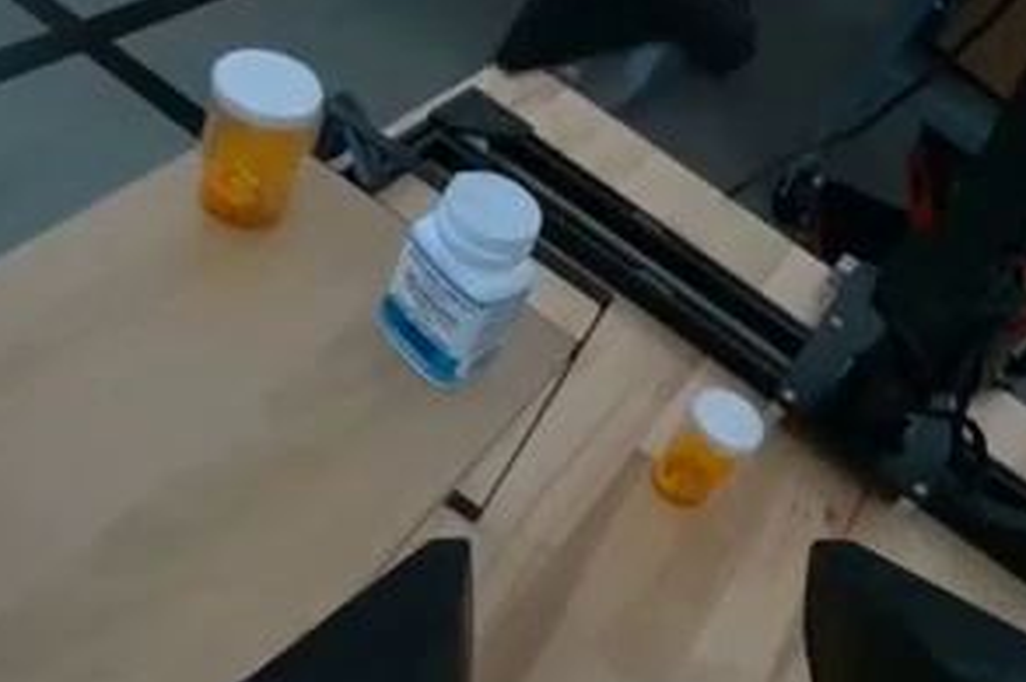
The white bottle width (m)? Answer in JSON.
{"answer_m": 0.052}

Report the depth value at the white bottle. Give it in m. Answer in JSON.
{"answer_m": 0.447}

